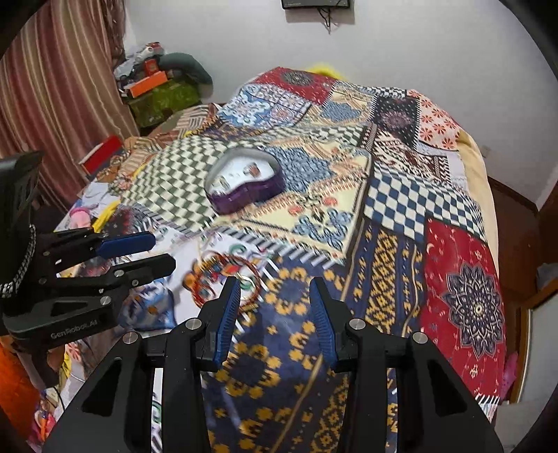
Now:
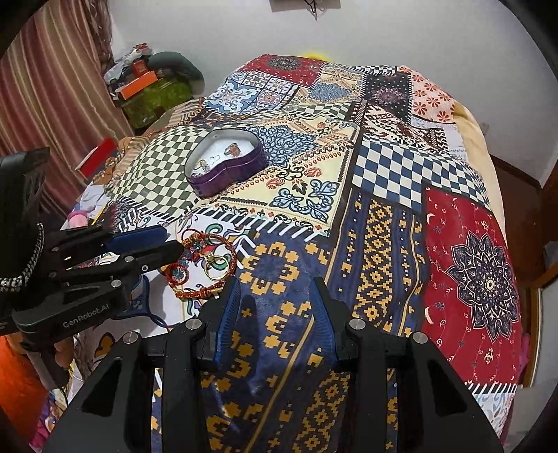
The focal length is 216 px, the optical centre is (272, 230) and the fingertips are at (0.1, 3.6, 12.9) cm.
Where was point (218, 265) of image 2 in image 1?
[244, 285]
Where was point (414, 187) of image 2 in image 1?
[418, 218]
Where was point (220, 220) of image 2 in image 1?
[244, 241]
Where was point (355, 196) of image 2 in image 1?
[366, 226]
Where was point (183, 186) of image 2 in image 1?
[201, 200]
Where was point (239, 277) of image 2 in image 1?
[263, 296]
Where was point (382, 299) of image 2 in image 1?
[386, 320]
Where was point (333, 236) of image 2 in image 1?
[347, 264]
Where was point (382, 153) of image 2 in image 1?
[392, 185]
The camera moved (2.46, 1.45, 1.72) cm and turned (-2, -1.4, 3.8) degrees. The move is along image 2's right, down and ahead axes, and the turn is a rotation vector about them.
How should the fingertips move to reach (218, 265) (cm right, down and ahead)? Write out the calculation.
Same point in image 1: (244, 285)
Lens distortion: small
Without the rotation = (244, 285) rotated by (2, 1.4, -3.8) degrees = (253, 278)
Disparity in x = 253 - 218 = 35 px
Pixels from centre = 253 - 272 = -19 px
Depth = (focal length × move right - pixels from centre × move ahead) / disparity = (216 × 2.46 - (-19) × 1.72) / 35 = (531.36 - (-32.68)) / 35 = 564.04 / 35 = 16.1 cm
Right of the camera = (x - centre x) × depth / focal length = (218 - 272) × 16.1 / 216 = -4.0 cm
Down from the camera = (y - centre y) × depth / focal length = (265 - 230) × 16.1 / 216 = 2.6 cm
From the fingertips = (right, down, depth) - fingertips = (-4.0, 2.6, 16.1) - (0.1, 3.6, 12.9) = (-4.1, -1.0, 3.2) cm
Between the fingers? no
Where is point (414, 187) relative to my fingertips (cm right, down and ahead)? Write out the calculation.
Same point in image 1: (418, 218)
Lens distortion: too large to triangulate
Depth ≈ 20.0 cm
Right of the camera ≈ 15.9 cm
Down from the camera ≈ -4.9 cm
From the fingertips = (right, down, depth) - fingertips = (15.9, -4.9, 20.0) - (0.1, 3.6, 12.9) = (15.8, -8.5, 7.1) cm
Between the fingers? no
